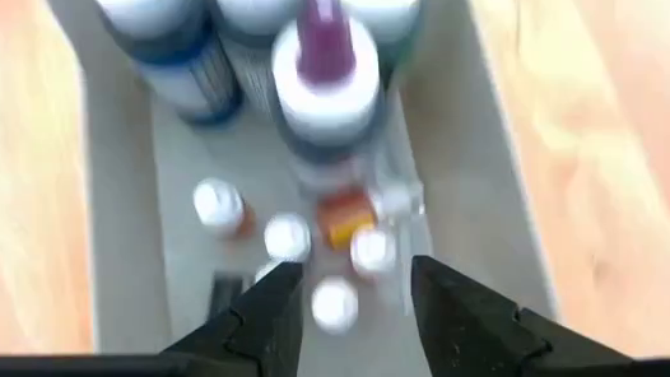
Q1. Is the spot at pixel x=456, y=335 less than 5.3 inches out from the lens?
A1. Yes

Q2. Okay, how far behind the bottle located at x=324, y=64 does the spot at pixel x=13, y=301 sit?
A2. 3 inches

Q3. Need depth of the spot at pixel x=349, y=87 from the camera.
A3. 4 inches

